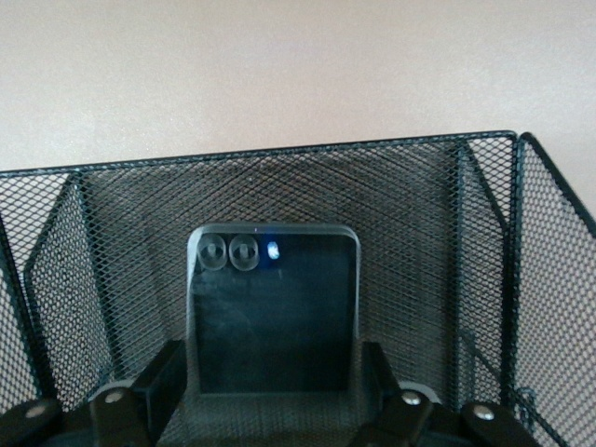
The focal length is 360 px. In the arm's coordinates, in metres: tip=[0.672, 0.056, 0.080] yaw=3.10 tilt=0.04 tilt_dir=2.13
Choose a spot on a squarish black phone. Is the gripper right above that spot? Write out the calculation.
Squarish black phone: at (272, 317)
Spot straight below the gripper: (276, 356)
Offset right in the picture ≈ -0.002 m
Offset up in the picture ≈ 0.021 m
Picture right, in the arm's axes = (cos(yaw), sin(yaw)) = (cos(3.10), sin(3.10)) = (-0.999, 0.042)
Picture up, in the arm's axes = (-sin(yaw), cos(yaw)) = (-0.042, -0.999)
Move = offset right * picture right + offset up * picture up = -0.002 * (-0.999, 0.042) + 0.021 * (-0.042, -0.999) = (0.001, -0.021) m
Goal = tip + move = (0.672, 0.056) + (0.001, -0.021) = (0.673, 0.035) m
Distance to move = sqrt(0.001^2 + (-0.021)^2) = 0.021 m
Lined up (within 0.02 m)? 0.021 >= 0.02, so no
